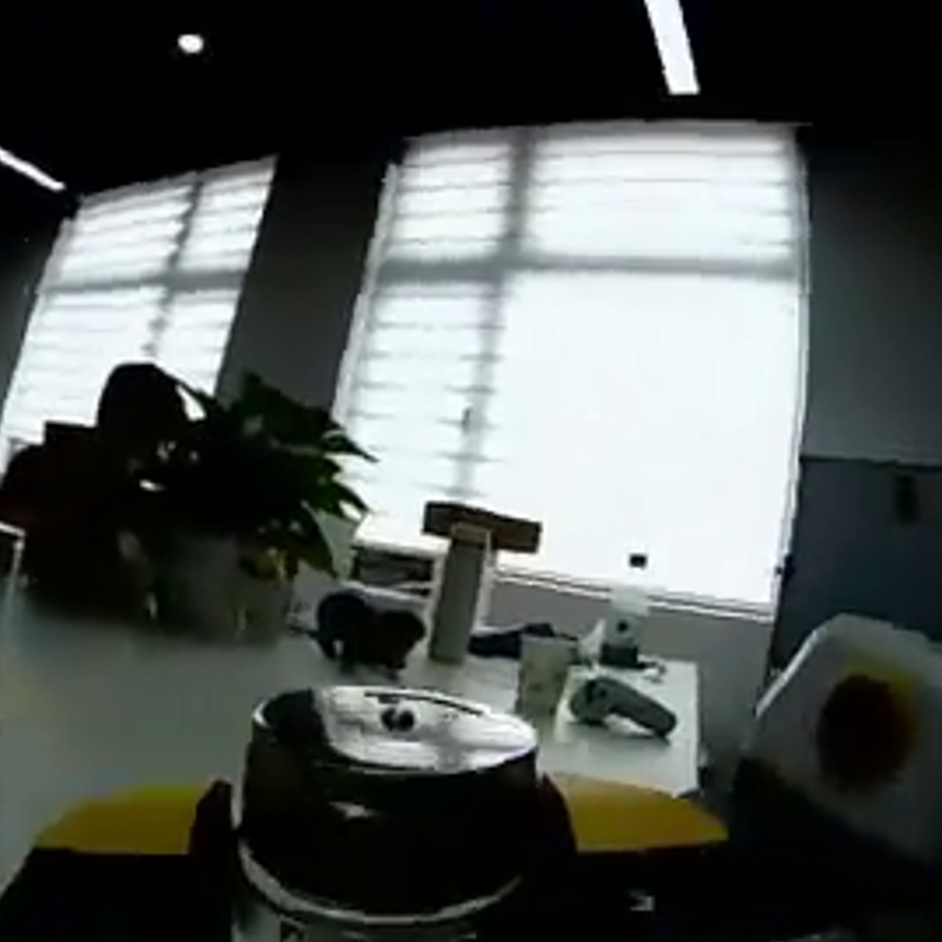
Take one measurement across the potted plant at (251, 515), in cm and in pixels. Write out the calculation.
True size ≈ 27.7 cm
Edges: (151, 475), (327, 545)
Apparent size = √((327 - 151)² + (545 - 475)²) = 189 px
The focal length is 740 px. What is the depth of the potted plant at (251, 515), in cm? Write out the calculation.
Depth = focal length × true size / apparent size = 740 × 27.7 / 189 = 108.5 cm
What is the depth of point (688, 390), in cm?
232.1
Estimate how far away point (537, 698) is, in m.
0.815
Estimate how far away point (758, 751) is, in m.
0.162
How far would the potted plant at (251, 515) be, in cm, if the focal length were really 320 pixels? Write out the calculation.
Depth = focal length × true size / apparent size = 320 × 27.7 / 189 = 46.9 cm
